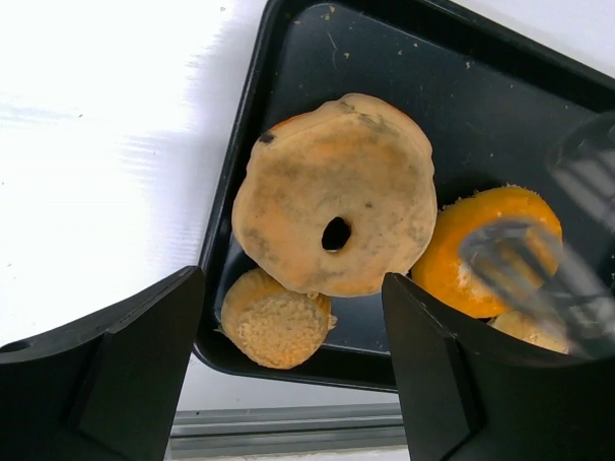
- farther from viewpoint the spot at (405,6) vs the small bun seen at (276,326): The small bun seen at (276,326)
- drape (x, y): Not in frame
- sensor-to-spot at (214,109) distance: 0.213 metres
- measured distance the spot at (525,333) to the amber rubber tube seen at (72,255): Can't see any amber rubber tube
